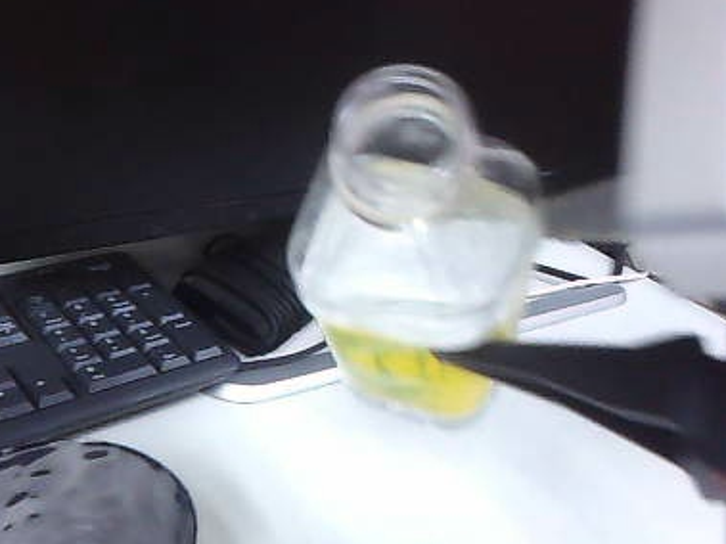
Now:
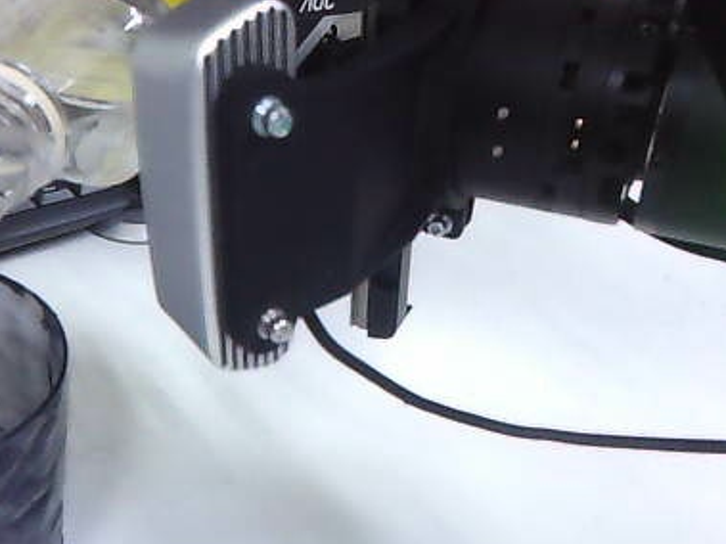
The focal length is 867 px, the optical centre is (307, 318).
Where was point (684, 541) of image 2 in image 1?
out of view
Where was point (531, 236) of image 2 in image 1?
hidden
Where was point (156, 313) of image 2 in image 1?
[262, 472]
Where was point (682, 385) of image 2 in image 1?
out of view
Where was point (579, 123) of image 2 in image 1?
moved
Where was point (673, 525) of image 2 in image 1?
out of view
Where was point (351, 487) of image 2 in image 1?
out of view
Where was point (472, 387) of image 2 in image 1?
out of view
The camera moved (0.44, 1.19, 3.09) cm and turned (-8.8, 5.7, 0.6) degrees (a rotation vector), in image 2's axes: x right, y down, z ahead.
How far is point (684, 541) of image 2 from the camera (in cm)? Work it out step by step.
In image 1: out of view, so can't triangulate
Depth by eye ≈ 33.1 cm
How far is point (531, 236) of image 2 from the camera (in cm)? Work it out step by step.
In image 1: hidden, so can't triangulate
Depth by eye ≈ 48.8 cm
